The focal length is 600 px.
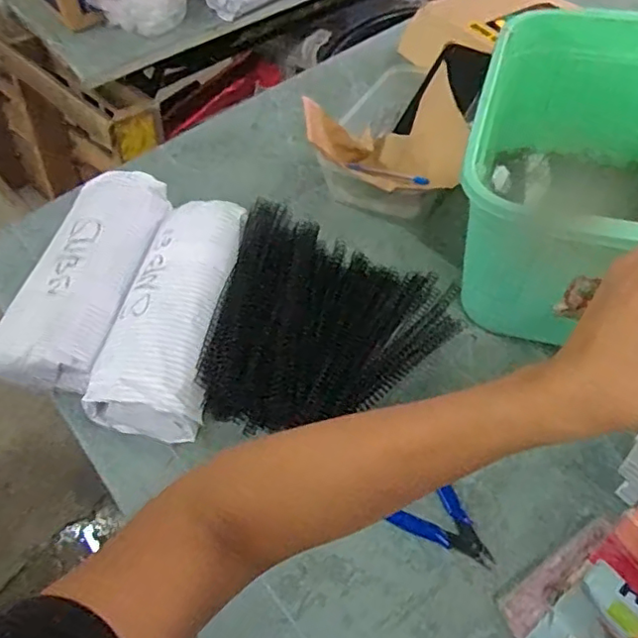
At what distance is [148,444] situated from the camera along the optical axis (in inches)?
24.47

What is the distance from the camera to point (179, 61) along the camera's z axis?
57.51 inches

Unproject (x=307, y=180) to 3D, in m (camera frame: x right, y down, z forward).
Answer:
(-0.016, -0.188, 0.816)

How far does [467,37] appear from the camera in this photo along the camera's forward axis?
2.693 feet

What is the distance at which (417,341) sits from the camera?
62.4cm

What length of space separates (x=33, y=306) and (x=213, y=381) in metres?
0.211

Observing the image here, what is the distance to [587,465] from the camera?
20.87 inches

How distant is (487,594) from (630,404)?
29.1 cm

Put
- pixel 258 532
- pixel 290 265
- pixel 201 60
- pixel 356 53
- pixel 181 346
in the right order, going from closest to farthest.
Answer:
pixel 258 532 < pixel 181 346 < pixel 290 265 < pixel 356 53 < pixel 201 60

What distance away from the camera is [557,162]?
2.571ft

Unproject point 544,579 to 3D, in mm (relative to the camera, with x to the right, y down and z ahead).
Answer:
(174, 200, 461)

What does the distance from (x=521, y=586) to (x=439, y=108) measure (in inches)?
19.92

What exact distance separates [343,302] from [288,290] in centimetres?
6.1

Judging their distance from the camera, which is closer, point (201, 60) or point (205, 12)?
point (205, 12)

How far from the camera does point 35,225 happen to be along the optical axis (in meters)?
0.807

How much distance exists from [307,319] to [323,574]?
23.7cm

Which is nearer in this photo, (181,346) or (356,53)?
(181,346)

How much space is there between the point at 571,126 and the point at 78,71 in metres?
1.036

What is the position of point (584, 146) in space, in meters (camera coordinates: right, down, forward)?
(0.336, -0.219, 0.759)

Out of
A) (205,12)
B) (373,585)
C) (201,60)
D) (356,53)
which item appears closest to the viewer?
(373,585)

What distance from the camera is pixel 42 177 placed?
201.9 cm

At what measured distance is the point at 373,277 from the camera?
66.2cm
